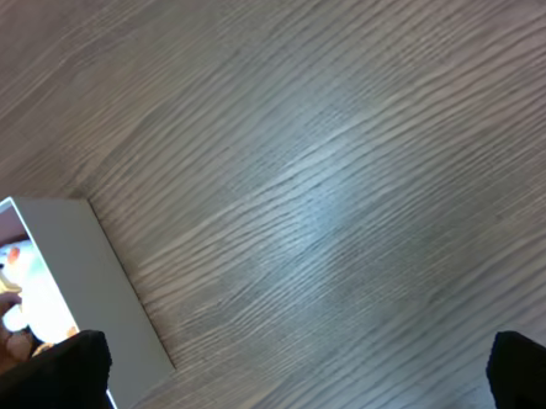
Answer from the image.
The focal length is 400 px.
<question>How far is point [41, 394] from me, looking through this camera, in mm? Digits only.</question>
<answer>75</answer>
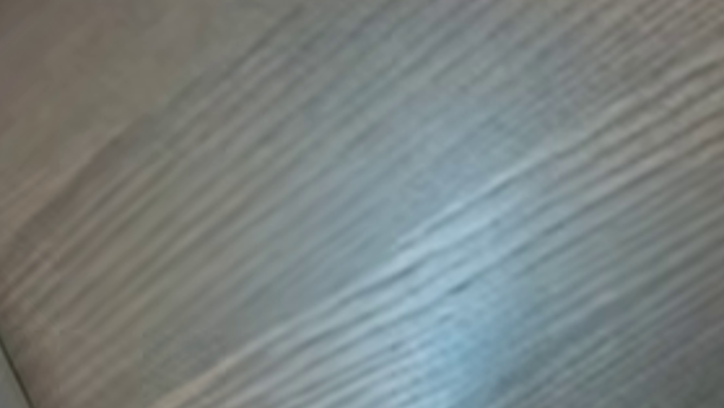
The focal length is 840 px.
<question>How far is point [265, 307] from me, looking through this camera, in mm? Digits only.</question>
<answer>383</answer>
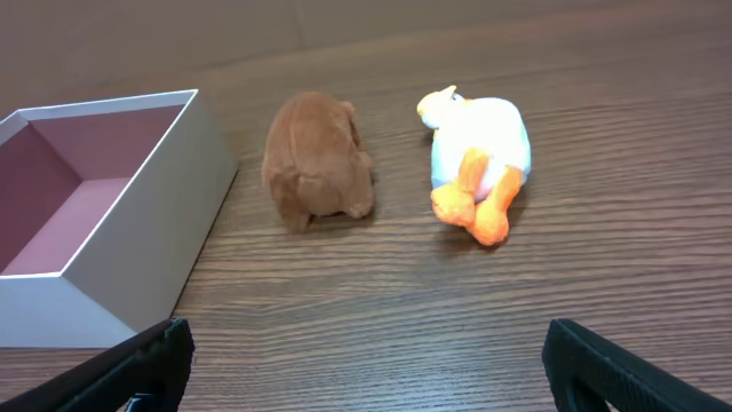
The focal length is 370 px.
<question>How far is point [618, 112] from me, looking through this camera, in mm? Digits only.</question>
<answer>357</answer>
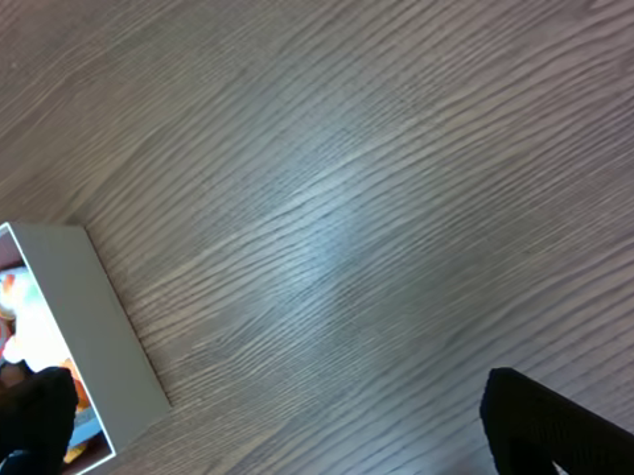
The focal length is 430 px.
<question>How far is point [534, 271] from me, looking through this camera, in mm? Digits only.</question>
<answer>348</answer>
